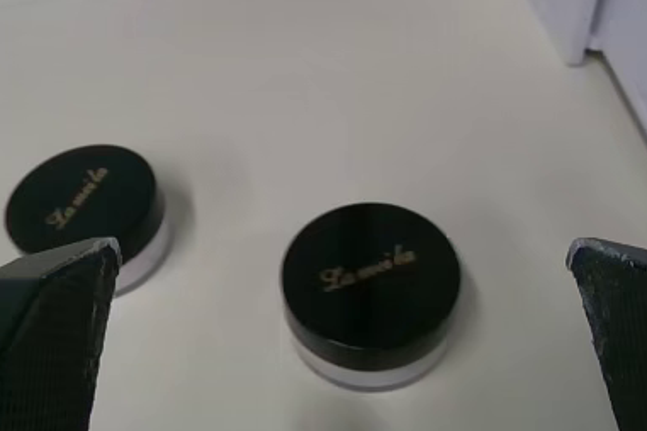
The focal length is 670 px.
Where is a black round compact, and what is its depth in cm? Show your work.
Location: (372, 274)
Edge pixels: (371, 204), (371, 389)
Size in pixels = 389 − 204 = 185 px
Physical size ≈ 5.7 cm
Depth = focal length × physical size / size in pixels = 670 × 5.7 / 185 = 20.6 cm
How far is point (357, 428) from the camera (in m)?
0.20
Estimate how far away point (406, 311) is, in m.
0.19
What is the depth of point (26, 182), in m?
0.24
